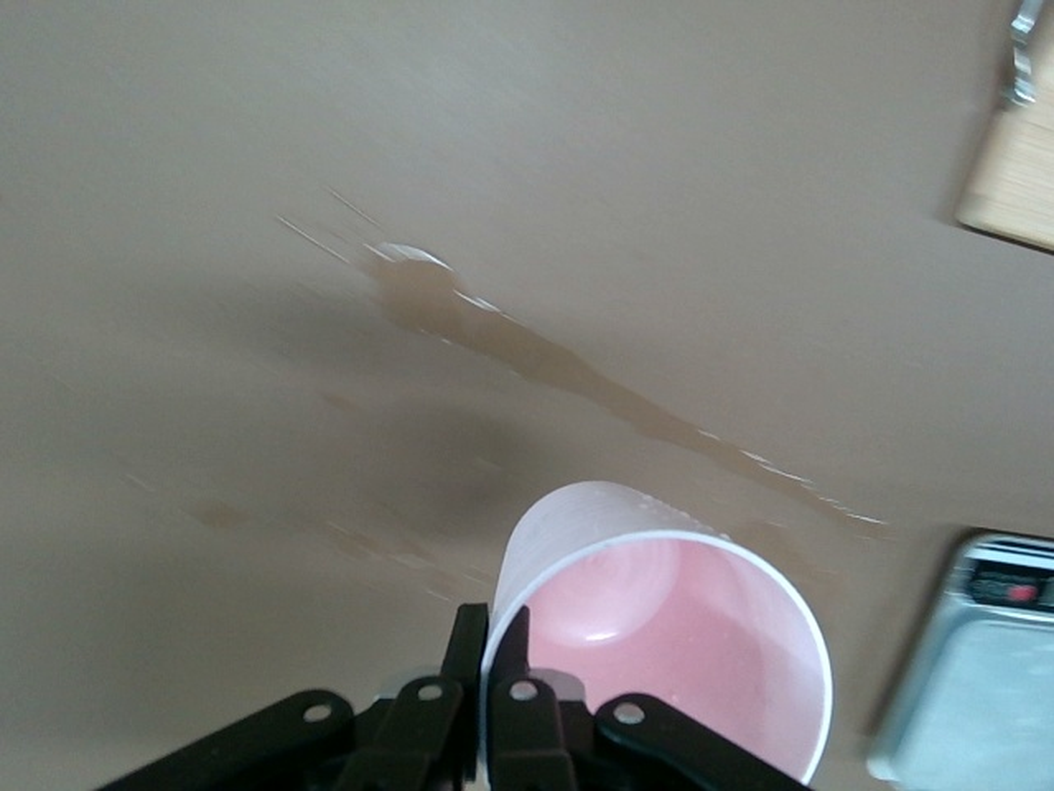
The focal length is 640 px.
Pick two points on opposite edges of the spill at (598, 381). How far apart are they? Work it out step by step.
Physical size ~ 40.4 cm
Edges: (282, 223), (881, 523)
Apparent size = sqrt((881 - 282)**2 + (523 - 223)**2) = 670 px
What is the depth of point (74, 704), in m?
0.377
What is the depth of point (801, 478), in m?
0.399
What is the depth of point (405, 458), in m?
0.359
